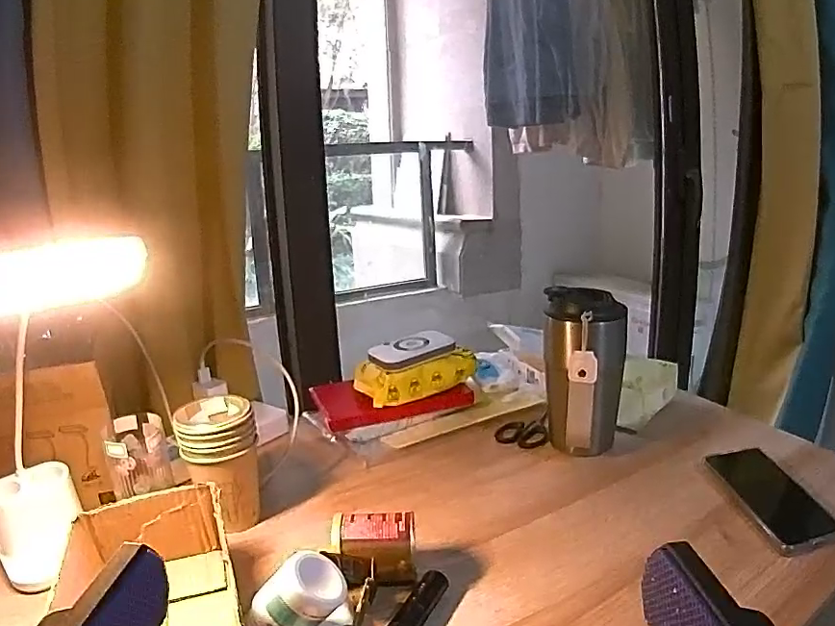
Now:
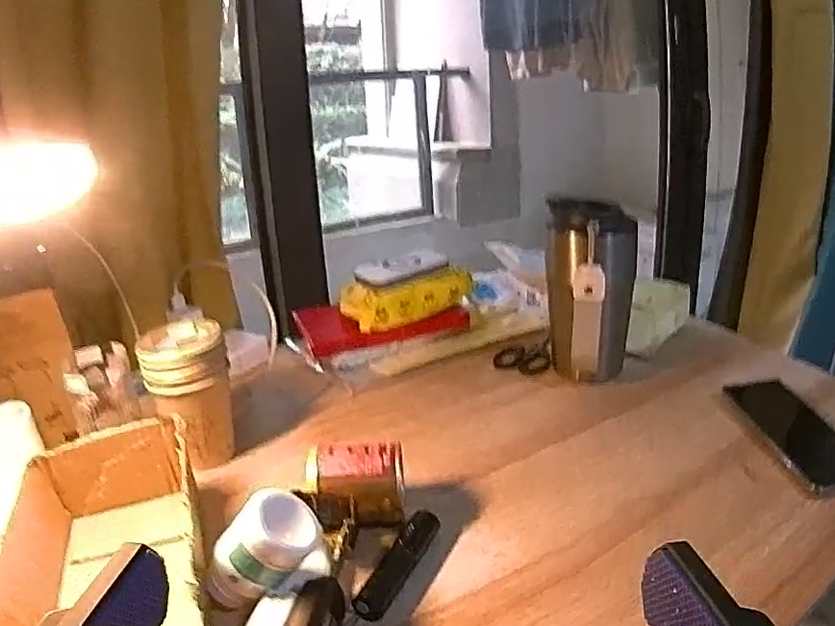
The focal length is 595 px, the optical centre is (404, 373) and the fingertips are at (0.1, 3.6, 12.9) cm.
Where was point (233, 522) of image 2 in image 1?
[270, 578]
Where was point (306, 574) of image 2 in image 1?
[333, 624]
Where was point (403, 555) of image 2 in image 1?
[416, 609]
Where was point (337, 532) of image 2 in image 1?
[358, 589]
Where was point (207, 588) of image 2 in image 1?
out of view
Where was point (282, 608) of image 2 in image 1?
out of view
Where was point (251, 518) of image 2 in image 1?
[288, 575]
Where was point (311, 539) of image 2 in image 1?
[338, 593]
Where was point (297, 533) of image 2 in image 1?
[327, 587]
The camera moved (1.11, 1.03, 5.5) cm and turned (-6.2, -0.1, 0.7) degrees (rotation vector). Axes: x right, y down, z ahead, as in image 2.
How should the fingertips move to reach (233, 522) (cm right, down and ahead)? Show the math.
In image 1: (270, 578)
Lens distortion: small
With the camera's turn undone = (270, 578) rotated by (6.2, 0.1, -0.7) degrees = (277, 510)
Disparity in x = 277 - 233 = 44 px
Pixels from centre = 277 - 404 = -127 px
Depth = (focal length * move right - pixels from centre * move ahead) / disparity = (595 * 1.11 - (-127) * 5.5) / 44 = (660.45 - (-698.5)) / 44 = 1358.95 / 44 = 30.9 cm
Right of the camera ~ -9.4 cm
Down from the camera ~ 8.2 cm
Offset = (right, down, depth) - fingertips = (-9.4, 8.2, 30.9) - (0.1, 3.6, 12.9) = (-9.5, 4.6, 18.0) cm
Would the fingertips close on that exact spot? no
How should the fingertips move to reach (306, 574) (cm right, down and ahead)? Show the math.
In image 1: (333, 624)
Lens distortion: large, but it mostly cancels out here
With the camera's turn undone = (333, 624) rotated by (6.2, 0.1, -0.7) degrees = (339, 552)
Disparity in x = 339 - 306 = 33 px
Pixels from centre = 339 - 404 = -65 px
Depth = (focal length * move right - pixels from centre * move ahead) / disparity = (595 * 1.11 - (-65) * 5.5) / 33 = (660.45 - (-357.5)) / 33 = 1017.95 / 33 = 30.8 cm
Right of the camera ~ -5.4 cm
Down from the camera ~ 11.0 cm
Offset = (right, down, depth) - fingertips = (-5.4, 11.0, 30.8) - (0.1, 3.6, 12.9) = (-5.5, 7.4, 17.9) cm
Would the fingertips close on that exact spot? no
